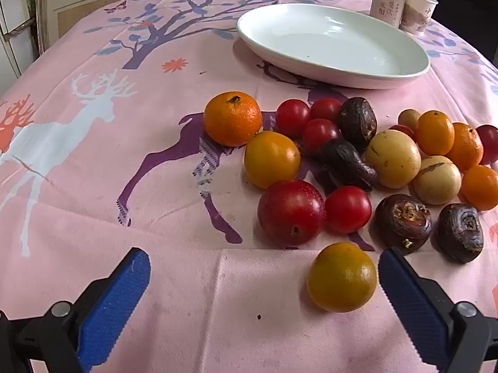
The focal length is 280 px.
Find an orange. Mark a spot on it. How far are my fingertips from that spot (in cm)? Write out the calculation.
Where the fingertips would meet: pixel (263, 246), depth ≈ 13.1 cm
Orange: pixel (233, 116), depth ≈ 19.7 cm
Ahead = object depth − fingertip depth = 19.7 − 13.1 = 6.6 cm
Right of the fingertips ≈ -2.1 cm
Down from the fingertips ≈ -7.5 cm
Total distance = √(ahead² + right² + down²) = √(6.6² + (-2.1)² + (-7.5)²) = 10.2 cm
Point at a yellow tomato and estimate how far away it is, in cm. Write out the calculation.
Location: (271, 154)
Opposite edges: (244, 167), (297, 148)
Span in the image = √((297 − 244)² + (167 − 148)²) = 56 px
True span ≈ 3.6 cm
Distance = focal length × true span / span in the image = 280 × 3.6 / 56 = 18.0 cm
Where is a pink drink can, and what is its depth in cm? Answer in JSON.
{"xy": [387, 4], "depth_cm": 41.8}
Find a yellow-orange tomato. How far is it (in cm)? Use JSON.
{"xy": [435, 129], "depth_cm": 18.6}
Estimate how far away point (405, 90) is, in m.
0.297
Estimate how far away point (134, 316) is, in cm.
13.0
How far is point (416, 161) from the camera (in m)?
0.179
